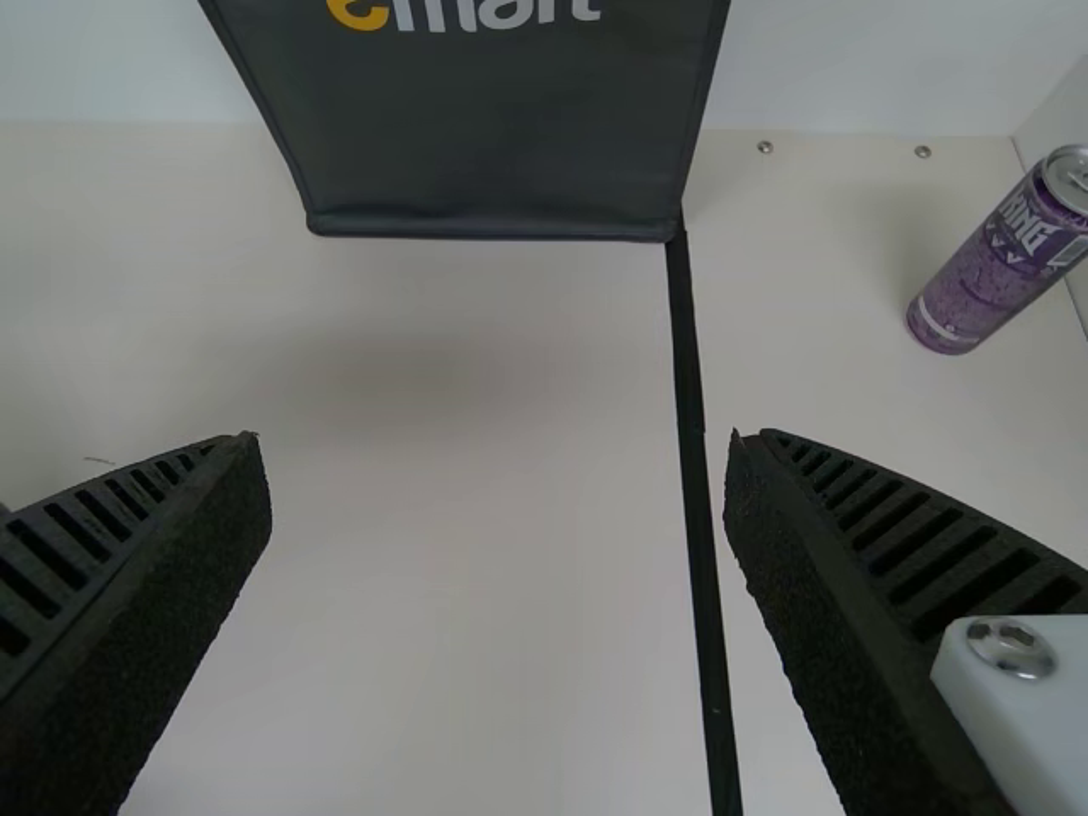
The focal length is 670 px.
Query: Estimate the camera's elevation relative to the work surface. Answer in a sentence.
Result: The camera is at 17.1 in.
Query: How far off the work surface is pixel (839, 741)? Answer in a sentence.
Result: It's 13.8 in up.
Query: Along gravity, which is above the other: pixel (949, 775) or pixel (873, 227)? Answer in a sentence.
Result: Pixel (949, 775) is higher.
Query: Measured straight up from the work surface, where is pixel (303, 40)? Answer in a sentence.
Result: Its height is 6.6 in.
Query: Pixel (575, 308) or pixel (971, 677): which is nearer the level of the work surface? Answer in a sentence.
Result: It's pixel (575, 308).
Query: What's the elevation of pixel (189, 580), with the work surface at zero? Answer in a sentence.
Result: Its height is 13.5 in.
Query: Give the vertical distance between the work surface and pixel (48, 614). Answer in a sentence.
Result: Its height is 14.1 in.
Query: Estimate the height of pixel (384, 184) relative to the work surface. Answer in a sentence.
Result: It's 1.9 in up.
